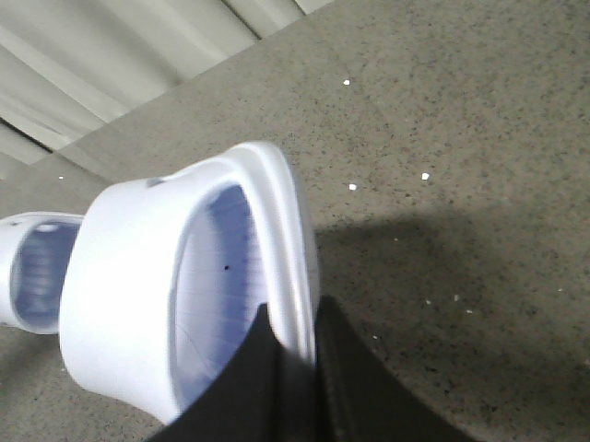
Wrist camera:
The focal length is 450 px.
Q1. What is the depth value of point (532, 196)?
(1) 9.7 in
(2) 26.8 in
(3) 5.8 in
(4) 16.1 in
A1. 1

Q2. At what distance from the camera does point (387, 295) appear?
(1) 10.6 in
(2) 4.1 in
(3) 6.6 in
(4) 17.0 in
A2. 1

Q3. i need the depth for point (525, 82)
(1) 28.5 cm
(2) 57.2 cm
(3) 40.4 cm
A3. 1

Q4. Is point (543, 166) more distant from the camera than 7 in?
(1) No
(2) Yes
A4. 2

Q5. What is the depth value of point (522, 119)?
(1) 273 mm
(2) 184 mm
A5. 1

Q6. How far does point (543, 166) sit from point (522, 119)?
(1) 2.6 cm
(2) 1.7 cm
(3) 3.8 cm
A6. 3

